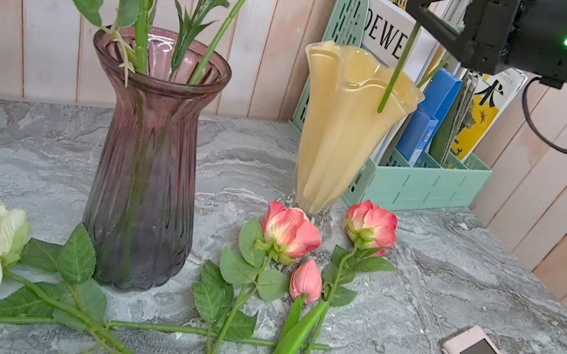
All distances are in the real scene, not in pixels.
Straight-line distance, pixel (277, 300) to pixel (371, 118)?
roughly 21.6 cm
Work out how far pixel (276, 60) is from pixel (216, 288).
roughly 46.2 cm
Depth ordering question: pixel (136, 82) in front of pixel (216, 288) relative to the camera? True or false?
true
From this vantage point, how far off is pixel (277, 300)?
roughly 42.3 cm
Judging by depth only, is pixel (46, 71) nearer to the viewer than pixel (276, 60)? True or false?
true
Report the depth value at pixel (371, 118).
roughly 38.3 cm
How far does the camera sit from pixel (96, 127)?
roughly 55.1 cm
